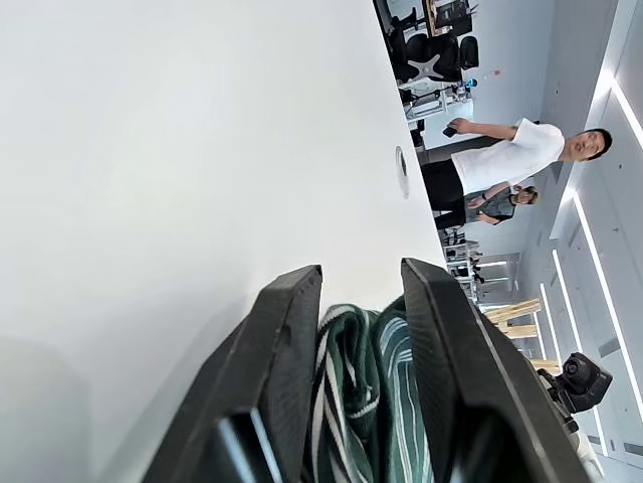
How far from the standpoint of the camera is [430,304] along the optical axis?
0.220 ft

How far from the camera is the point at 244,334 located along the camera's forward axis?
0.208 ft

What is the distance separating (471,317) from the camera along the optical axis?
0.211 feet

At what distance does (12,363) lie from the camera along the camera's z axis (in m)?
0.060

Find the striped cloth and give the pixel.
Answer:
(354,353)

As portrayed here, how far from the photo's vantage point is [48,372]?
0.065 m

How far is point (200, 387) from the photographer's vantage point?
0.191 feet

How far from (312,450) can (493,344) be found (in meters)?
0.061

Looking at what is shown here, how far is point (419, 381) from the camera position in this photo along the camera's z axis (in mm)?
74

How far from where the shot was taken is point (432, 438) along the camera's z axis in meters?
0.066

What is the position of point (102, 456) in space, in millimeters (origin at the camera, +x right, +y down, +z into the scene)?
(-53, 46, 70)

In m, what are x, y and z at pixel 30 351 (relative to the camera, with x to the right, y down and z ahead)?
(-0.063, 0.019, 0.063)
